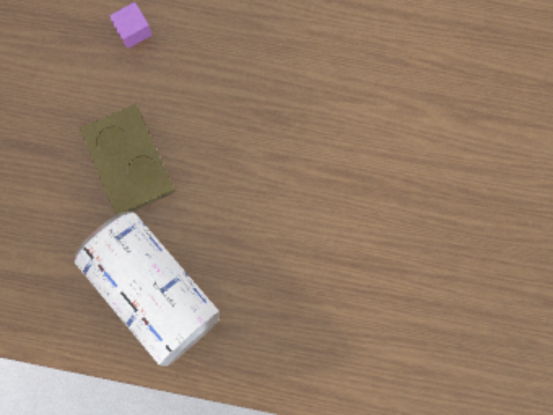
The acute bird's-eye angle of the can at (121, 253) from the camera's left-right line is 48 degrees.
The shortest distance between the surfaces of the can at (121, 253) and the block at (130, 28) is 6.4 inches.
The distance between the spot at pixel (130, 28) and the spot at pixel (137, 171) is 5.2 inches.
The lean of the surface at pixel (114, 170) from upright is 90 degrees.
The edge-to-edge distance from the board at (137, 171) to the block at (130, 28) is 2.3 inches.
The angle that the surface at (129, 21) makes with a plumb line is 90 degrees.
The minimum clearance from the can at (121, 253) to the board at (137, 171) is 0.3 inches.
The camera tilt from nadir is 9 degrees.
